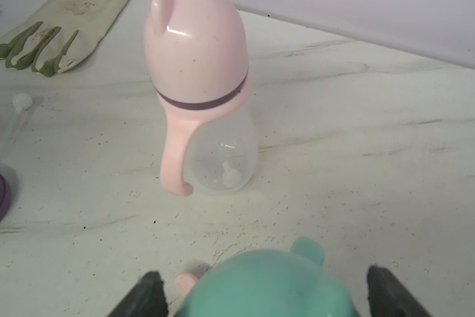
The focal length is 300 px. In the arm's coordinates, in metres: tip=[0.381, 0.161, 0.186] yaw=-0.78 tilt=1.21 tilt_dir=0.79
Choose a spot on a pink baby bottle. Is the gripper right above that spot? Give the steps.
Pink baby bottle: pixel (195, 50)
Going straight down, the gripper lands at: (265, 287)
Offset right in the picture ≈ -0.040 m
Offset up in the picture ≈ 0.113 m
Picture right, in the arm's axes = (cos(yaw), sin(yaw)) = (cos(-0.78), sin(-0.78)) = (0.711, -0.703)
Picture up, in the arm's axes = (-sin(yaw), cos(yaw)) = (0.703, 0.711)
Move = offset right × picture right + offset up × picture up = -0.040 × (0.711, -0.703) + 0.113 × (0.703, 0.711) = (0.051, 0.108) m
Goal = tip + move = (0.381, 0.161) + (0.051, 0.108) = (0.432, 0.269) m
Length of the move = √(0.051² + 0.108²) = 0.119 m
Lined up (within 0.02 m)? 0.119 ≥ 0.02, so no
